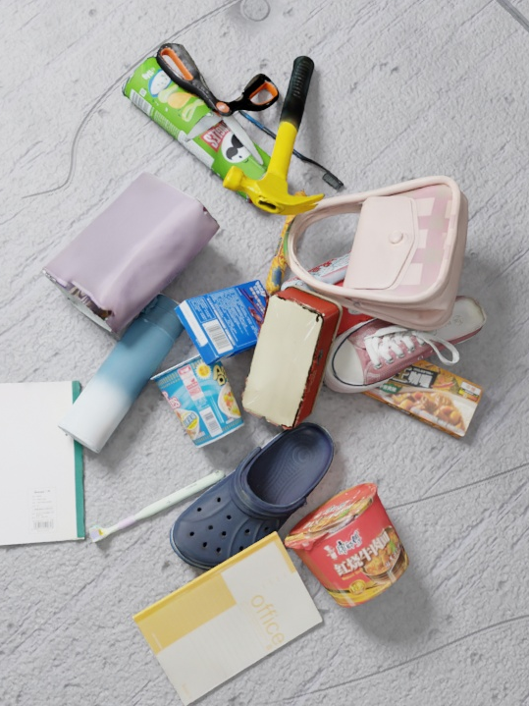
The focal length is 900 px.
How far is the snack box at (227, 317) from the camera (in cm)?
117.8
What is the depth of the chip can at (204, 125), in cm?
124.4
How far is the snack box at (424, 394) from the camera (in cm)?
123.7
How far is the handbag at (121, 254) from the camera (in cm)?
116.9
